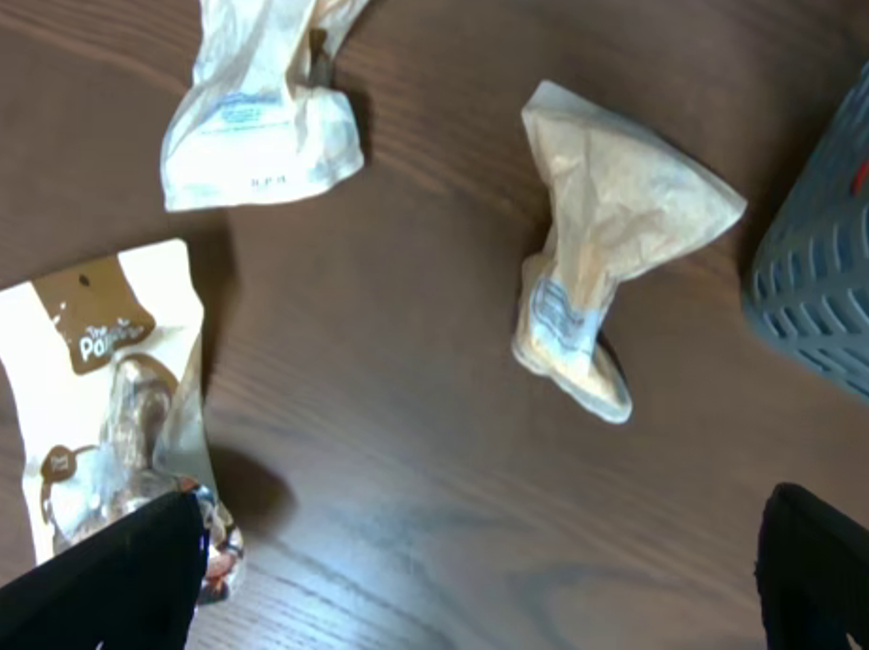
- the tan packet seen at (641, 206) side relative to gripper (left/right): Right.
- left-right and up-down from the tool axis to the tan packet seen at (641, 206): Right 122 millimetres, down 35 millimetres.
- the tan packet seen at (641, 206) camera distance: 376 millimetres.
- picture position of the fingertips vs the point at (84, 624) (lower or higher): Higher.
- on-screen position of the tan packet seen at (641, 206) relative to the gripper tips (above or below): Above.
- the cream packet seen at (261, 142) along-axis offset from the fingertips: 300 millimetres.
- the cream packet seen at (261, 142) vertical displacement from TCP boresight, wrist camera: Up 3 millimetres.
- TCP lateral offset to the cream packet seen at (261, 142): Left 108 millimetres.
